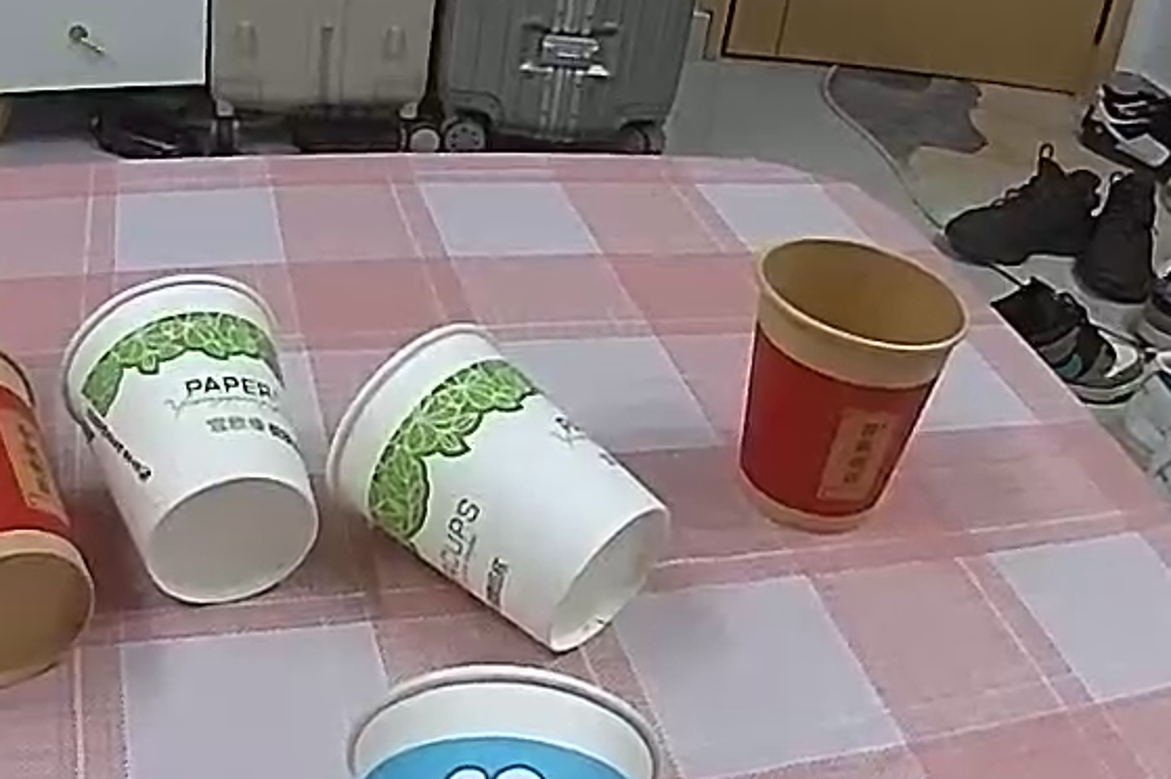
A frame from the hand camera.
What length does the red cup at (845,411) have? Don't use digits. Ten centimetres.
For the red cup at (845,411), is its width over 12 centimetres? No.
